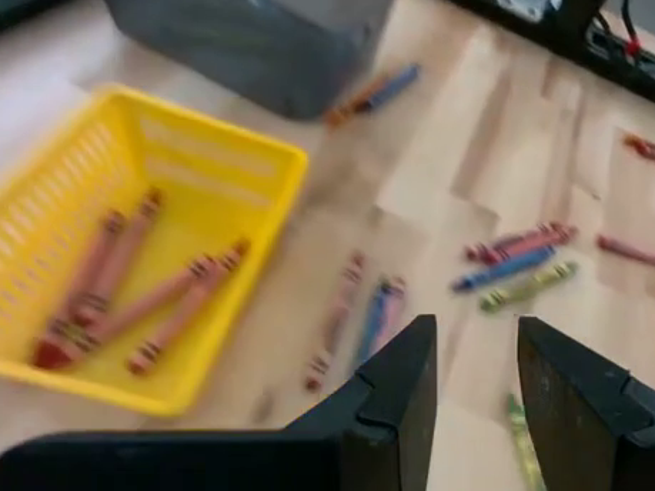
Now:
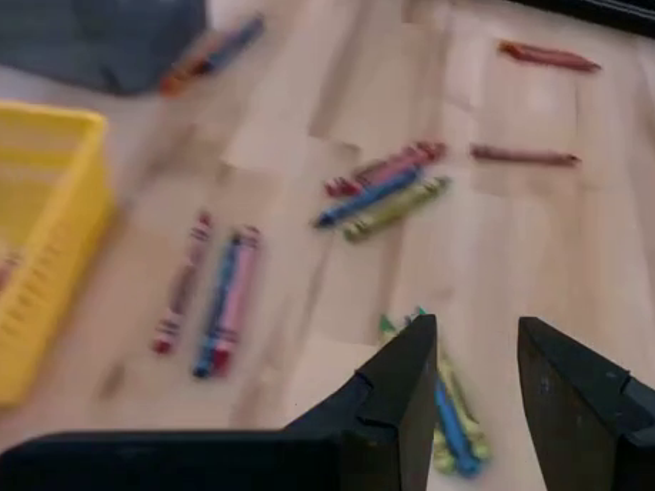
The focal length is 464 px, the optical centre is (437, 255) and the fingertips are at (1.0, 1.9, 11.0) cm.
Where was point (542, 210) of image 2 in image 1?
out of view
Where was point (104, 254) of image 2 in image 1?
[267, 279]
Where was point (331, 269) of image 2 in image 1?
[466, 336]
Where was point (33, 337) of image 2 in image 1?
[204, 353]
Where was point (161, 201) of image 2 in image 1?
[319, 234]
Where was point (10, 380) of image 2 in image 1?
[184, 392]
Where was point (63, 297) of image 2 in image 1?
[230, 318]
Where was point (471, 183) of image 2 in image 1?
[596, 274]
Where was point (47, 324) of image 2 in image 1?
[215, 343]
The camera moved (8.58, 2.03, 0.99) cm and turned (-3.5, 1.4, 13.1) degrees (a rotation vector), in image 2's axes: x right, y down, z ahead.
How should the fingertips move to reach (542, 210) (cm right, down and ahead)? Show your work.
Same point in image 1: out of view, so can't triangulate
Depth by eye ≈ 34.9 cm
Right of the camera = (x - centre x) · depth / focal length = (542 - 437) · 34.9 / 464 = 7.9 cm
Down from the camera = (y - centre y) · depth / focal length = (210 - 255) · 34.9 / 464 = -3.4 cm
From the fingertips = (right, down, depth) - fingertips = (7.9, -3.4, 34.9) - (1.0, 1.9, 11.0) = (6.9, -5.3, 23.9) cm
Between the fingers? no
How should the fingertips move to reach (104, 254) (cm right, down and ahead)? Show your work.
Same point in image 1: (267, 279)
Lens distortion: small
Without the rotation = (267, 279) rotated by (3.5, -1.4, -13.1) degrees = (262, 290)
Disparity in x = 262 - 104 = 158 px
Pixels from centre = 262 - 437 = -175 px
Depth = (focal length · move right - pixels from centre · move ahead) / disparity = (464 · 8.58 - (-175) · 0.99) / 158 = (3981.12 - (-173.25)) / 158 = 4154.37 / 158 = 26.3 cm
Right of the camera ≈ -19.1 cm
Down from the camera ≈ 0.0 cm
From the fingertips = (right, down, depth) - fingertips = (-19.1, 0.0, 26.3) - (1.0, 1.9, 11.0) = (-20.1, -1.9, 15.3) cm
Between the fingers? no
